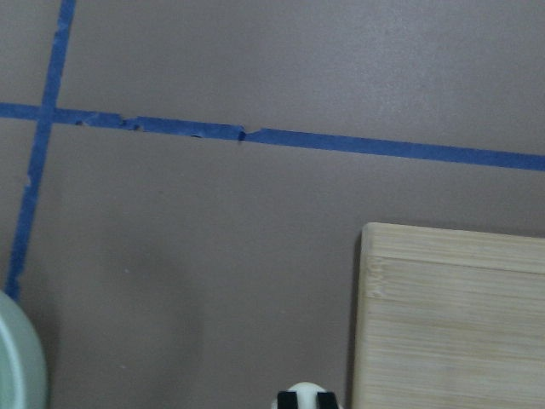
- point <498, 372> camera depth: 20.8cm
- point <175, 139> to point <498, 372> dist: 22.7cm
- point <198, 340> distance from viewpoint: 23.0cm
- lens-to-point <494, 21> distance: 25.9cm
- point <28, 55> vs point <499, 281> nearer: point <499, 281>
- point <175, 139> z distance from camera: 24.9cm
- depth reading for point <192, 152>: 24.8cm
